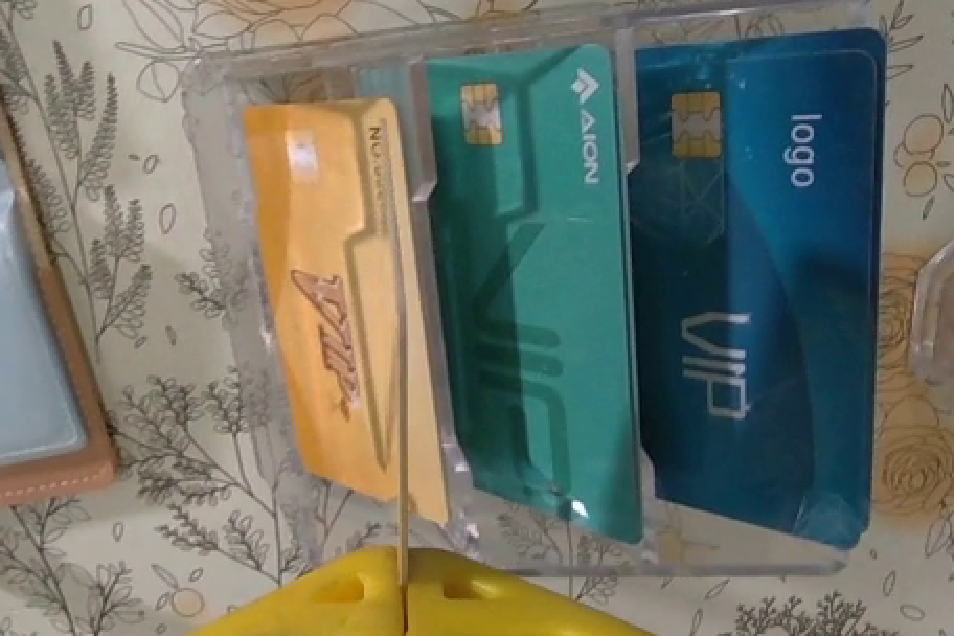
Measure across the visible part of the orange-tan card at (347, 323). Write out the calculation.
Real size ≈ 8.4 cm
Endpoints: (317, 102), (372, 496)
Size in the image = √((372 - 317)² + (496 - 102)²) = 398 px
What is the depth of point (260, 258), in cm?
19.3
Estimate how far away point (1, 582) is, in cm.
22.0
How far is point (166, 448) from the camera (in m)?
0.209
